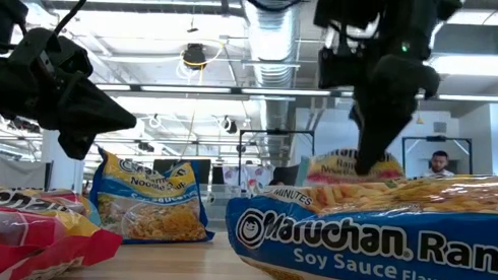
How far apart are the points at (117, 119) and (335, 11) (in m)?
0.285
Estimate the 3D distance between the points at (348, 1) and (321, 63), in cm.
7.1
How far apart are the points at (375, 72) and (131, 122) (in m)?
0.297
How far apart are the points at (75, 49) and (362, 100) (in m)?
0.353
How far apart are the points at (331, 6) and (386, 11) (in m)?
0.061
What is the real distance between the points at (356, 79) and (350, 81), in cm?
0.9
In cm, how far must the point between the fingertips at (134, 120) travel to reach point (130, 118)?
0.7
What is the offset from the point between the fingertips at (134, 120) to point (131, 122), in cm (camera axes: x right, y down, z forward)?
-0.1, 0.4, -0.6
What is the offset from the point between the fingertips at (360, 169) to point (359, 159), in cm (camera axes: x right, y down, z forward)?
-0.3, -1.1, -0.7
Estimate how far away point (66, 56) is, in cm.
40.1
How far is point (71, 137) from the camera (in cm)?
45.7
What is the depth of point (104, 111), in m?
0.397
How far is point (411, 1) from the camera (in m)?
0.347
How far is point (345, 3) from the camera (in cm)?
35.6
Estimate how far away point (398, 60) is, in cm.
28.2
